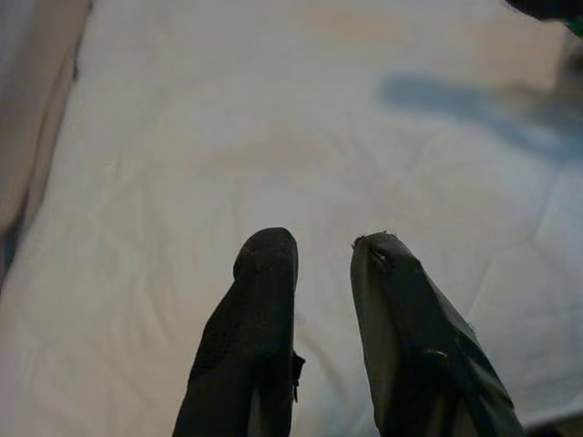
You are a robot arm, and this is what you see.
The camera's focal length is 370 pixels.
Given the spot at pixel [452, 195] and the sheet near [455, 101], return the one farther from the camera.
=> sheet near [455, 101]
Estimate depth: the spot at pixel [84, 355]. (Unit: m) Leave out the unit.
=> 0.310
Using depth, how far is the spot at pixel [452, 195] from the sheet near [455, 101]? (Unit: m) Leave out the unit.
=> 0.117
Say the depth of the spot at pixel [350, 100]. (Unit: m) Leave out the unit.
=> 0.419
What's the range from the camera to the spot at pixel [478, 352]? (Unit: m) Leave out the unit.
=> 0.063
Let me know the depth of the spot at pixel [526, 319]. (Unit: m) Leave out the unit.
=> 0.278
